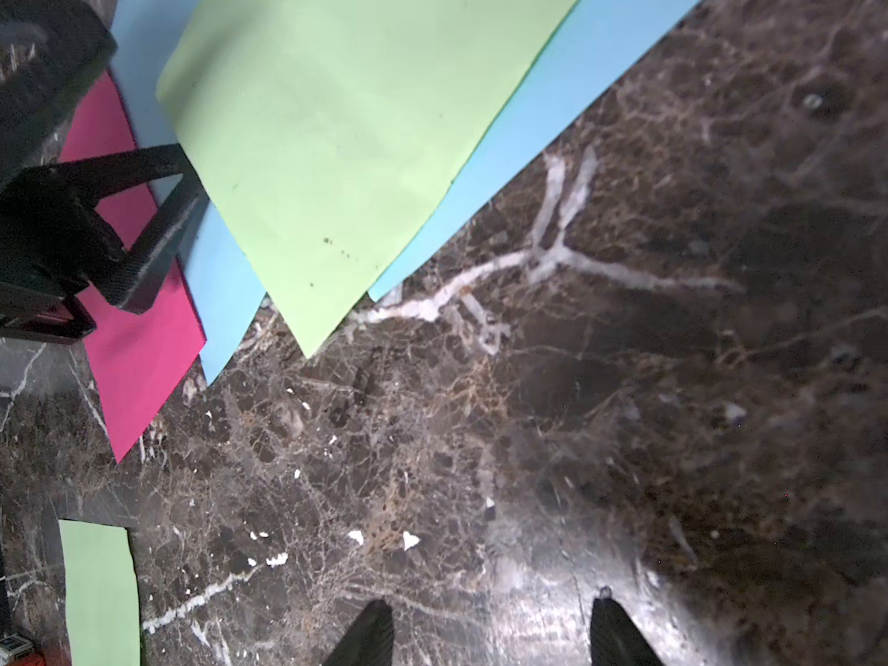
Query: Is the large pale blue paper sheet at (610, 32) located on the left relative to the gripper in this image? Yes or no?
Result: No
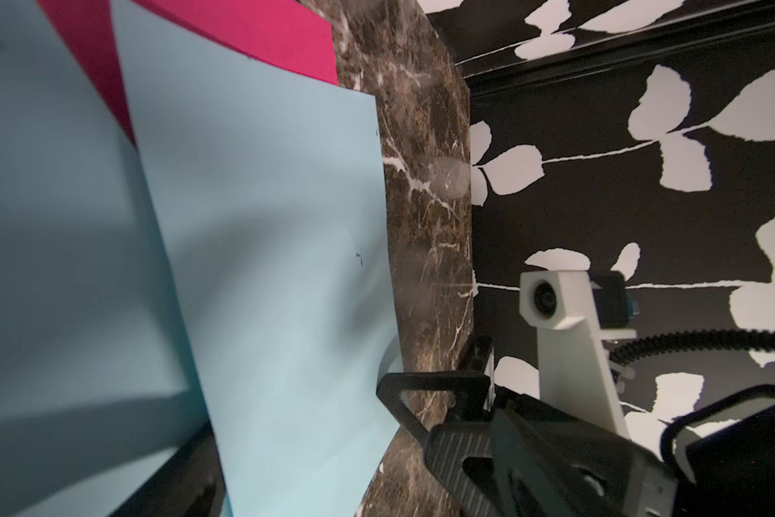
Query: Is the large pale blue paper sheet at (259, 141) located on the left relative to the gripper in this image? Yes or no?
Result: Yes
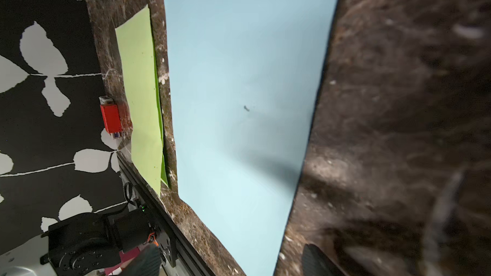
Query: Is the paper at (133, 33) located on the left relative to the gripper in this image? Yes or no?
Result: Yes
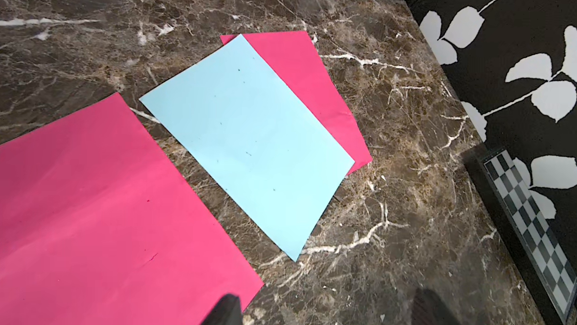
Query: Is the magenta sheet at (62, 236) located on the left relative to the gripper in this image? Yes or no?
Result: Yes
